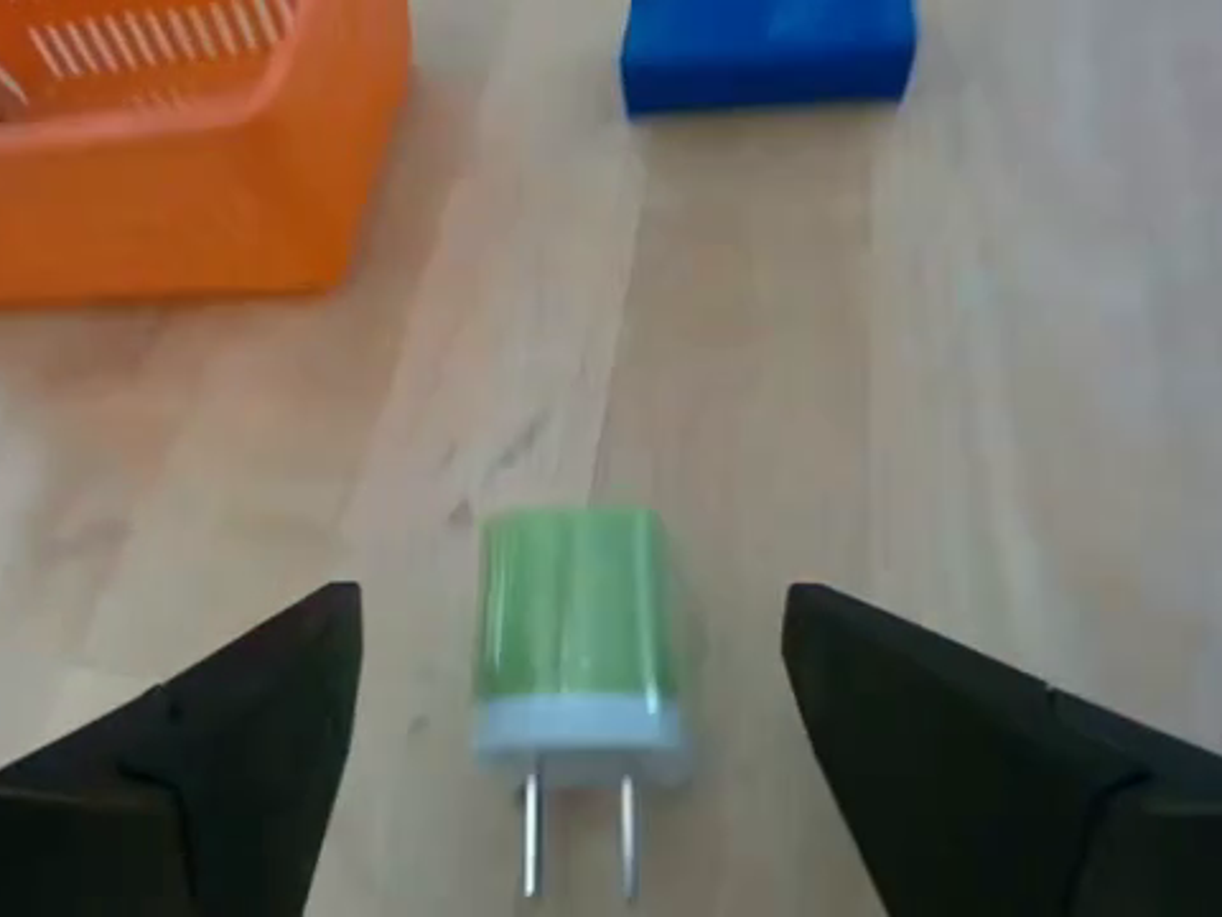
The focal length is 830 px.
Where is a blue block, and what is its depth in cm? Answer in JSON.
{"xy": [719, 52], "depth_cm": 18.0}
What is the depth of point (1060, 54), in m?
0.177
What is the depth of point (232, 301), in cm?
19.8
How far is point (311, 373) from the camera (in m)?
0.181
